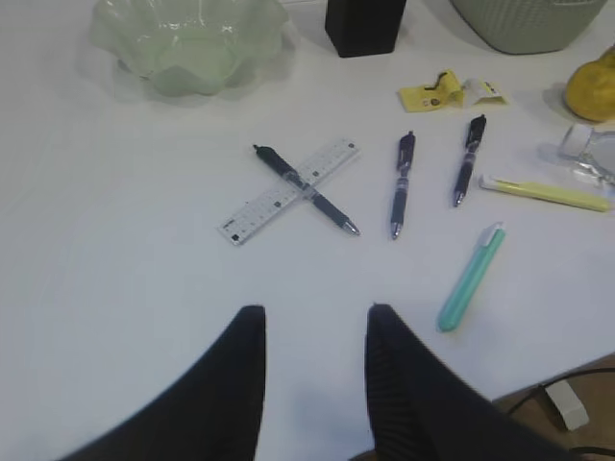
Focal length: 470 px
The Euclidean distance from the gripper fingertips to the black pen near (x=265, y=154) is 0.367 meters.
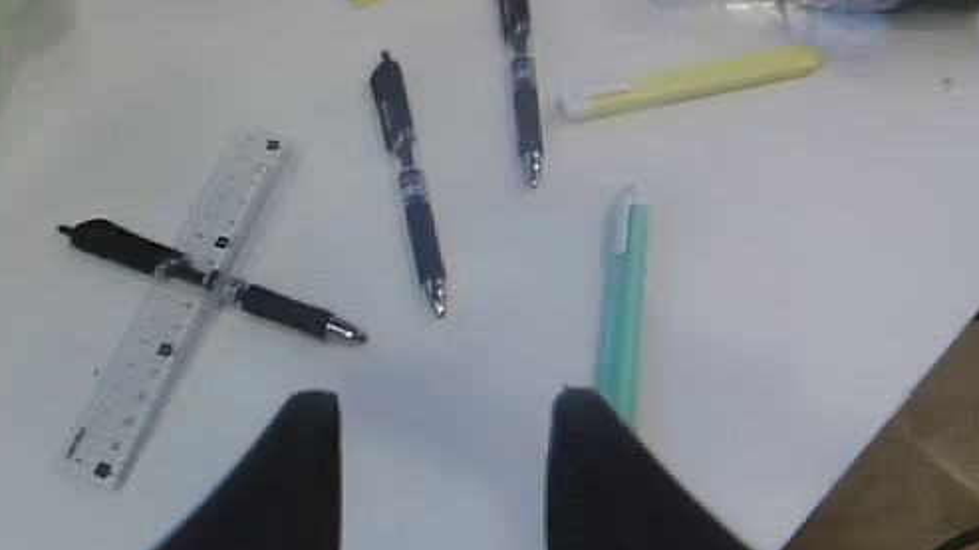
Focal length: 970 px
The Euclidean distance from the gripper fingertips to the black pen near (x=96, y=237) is 0.335 meters.
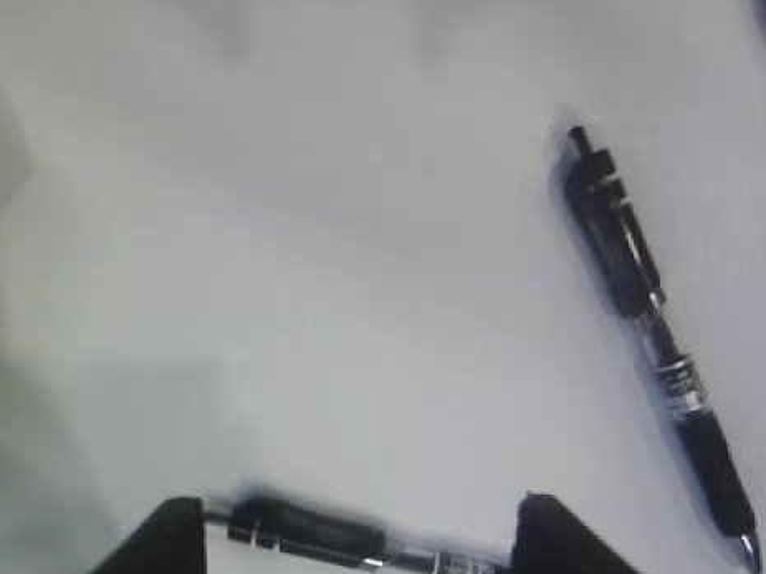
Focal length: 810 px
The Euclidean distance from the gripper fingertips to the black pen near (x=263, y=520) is 0.145 meters.
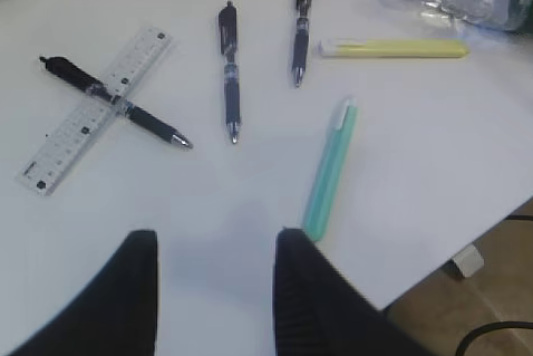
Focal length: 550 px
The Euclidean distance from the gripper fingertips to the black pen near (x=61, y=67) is 0.347 meters.
